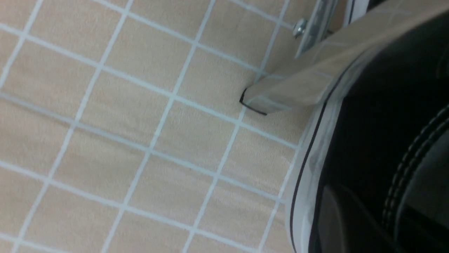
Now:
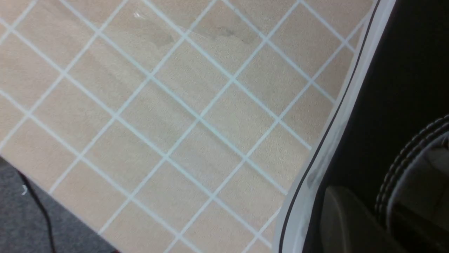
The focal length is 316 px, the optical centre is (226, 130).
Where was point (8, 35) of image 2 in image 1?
out of view
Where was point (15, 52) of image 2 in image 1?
out of view
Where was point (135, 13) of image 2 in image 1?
out of view
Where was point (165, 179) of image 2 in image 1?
out of view
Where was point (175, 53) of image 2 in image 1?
out of view
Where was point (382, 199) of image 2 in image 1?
on the gripper
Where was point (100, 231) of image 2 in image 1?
out of view
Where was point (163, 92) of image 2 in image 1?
out of view
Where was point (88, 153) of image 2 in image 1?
out of view
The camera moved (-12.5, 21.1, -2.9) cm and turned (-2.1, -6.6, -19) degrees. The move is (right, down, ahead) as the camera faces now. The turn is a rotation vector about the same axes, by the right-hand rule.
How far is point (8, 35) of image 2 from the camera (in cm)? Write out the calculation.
Same point in image 1: out of view, so can't triangulate
Depth ≈ 23.0 cm
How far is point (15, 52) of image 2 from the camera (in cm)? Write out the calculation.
Same point in image 1: out of view, so can't triangulate
Depth ≈ 23.1 cm
